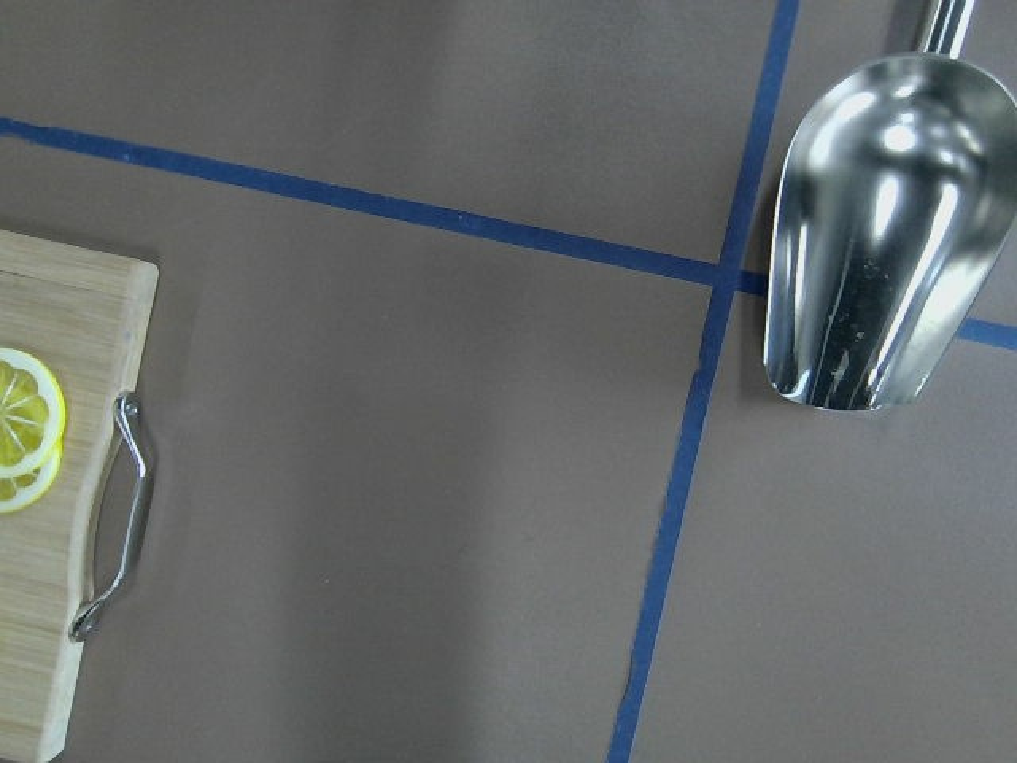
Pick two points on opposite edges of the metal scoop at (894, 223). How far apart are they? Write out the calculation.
True size ≈ 14.6 cm
Endpoints: (878, 408), (910, 53)
Size in pixels = √((910 − 878)² + (408 − 53)²) = 356 px
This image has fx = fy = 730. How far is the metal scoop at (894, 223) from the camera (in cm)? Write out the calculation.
Distance from the camera = focal length × true size ÷ size in pixels = 730 × 14.6 ÷ 356 = 29.9 cm
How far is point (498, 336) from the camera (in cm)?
34.4
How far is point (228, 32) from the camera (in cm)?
34.7
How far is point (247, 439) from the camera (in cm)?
34.9
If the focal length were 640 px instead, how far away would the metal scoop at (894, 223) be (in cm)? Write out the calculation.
Distance from the camera = focal length × true size ÷ size in pixels = 640 × 14.6 ÷ 356 = 26.2 cm
